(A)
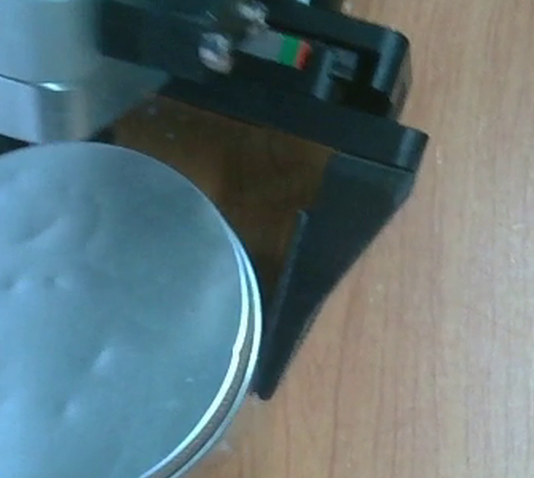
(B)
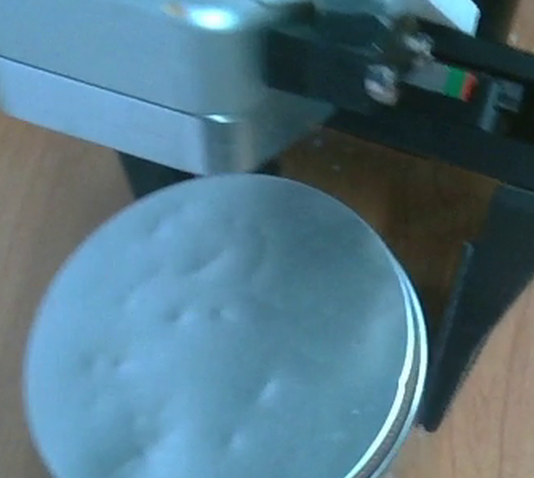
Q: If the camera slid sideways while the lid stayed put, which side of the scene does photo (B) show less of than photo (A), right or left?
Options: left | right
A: right
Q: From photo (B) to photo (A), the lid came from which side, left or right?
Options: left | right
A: right
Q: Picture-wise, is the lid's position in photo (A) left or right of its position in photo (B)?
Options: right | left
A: left
